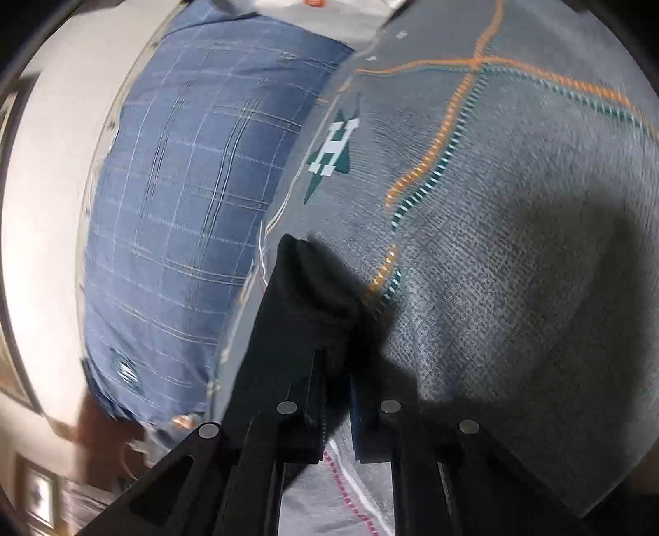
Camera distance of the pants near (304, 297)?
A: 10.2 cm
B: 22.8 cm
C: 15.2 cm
C
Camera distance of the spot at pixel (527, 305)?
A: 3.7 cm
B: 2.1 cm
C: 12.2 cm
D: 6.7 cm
D
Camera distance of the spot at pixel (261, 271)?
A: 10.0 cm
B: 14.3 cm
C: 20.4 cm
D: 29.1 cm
D
